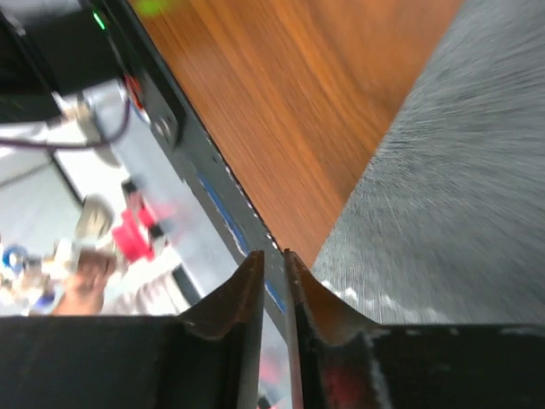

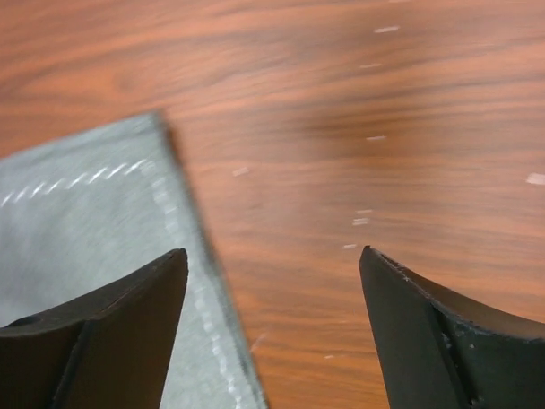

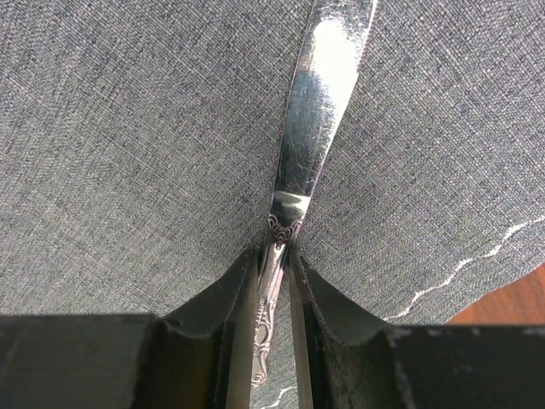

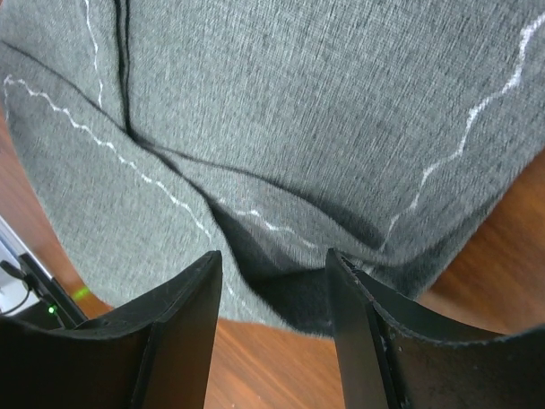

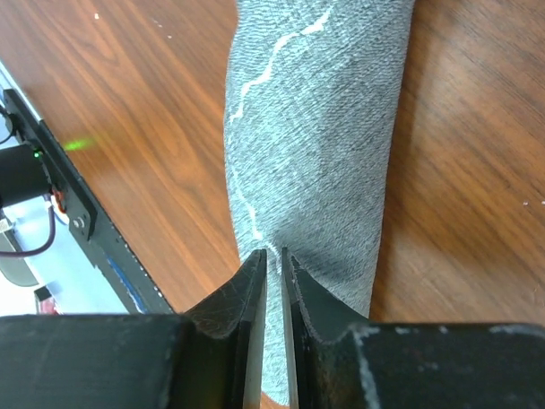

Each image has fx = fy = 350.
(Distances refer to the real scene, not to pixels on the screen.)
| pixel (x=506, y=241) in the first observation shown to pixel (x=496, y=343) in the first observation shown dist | 3.1 inches |
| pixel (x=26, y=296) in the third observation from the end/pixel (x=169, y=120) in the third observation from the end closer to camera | pixel (x=169, y=120) in the third observation from the end |
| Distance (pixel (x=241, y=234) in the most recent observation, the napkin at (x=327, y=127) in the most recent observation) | 2.5 inches |
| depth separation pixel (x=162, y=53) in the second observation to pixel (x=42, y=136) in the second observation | 2.1 inches |
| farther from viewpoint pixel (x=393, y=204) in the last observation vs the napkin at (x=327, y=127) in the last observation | pixel (x=393, y=204) in the last observation |
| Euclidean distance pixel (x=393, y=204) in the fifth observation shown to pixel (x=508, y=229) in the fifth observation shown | 1.7 inches |
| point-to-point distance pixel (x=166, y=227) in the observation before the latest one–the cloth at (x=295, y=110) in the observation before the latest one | 5.0 inches |
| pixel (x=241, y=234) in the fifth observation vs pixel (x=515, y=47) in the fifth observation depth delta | 2.0 inches |
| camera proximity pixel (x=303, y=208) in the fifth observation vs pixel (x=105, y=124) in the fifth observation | pixel (x=303, y=208) in the fifth observation |
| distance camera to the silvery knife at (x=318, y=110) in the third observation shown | 4.7 inches |
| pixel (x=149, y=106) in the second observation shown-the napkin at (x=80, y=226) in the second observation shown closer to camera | pixel (x=149, y=106) in the second observation shown |
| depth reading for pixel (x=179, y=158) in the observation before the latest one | 7.6 inches |
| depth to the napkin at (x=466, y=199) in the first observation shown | 4.0 inches |
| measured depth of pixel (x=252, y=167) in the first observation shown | 8.9 inches |
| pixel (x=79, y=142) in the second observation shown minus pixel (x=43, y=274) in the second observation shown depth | -2.8 inches |
